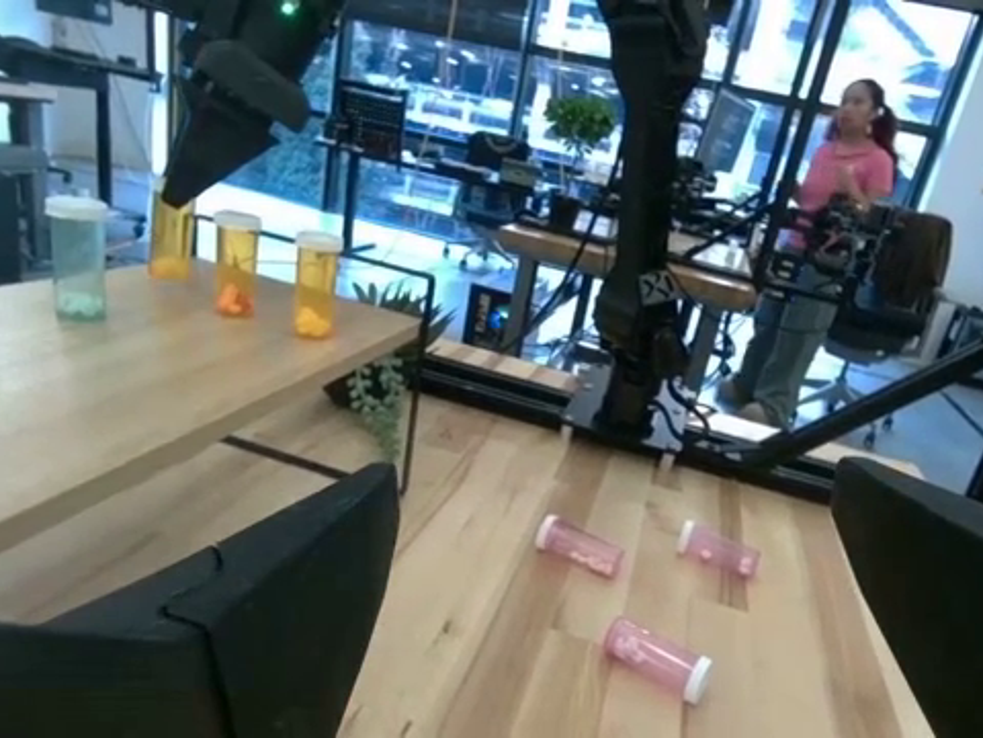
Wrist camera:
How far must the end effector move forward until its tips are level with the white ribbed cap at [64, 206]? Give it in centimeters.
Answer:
about 24.5cm
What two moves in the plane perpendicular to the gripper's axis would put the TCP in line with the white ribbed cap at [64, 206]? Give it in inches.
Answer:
10.2in to the left / 0.9in up
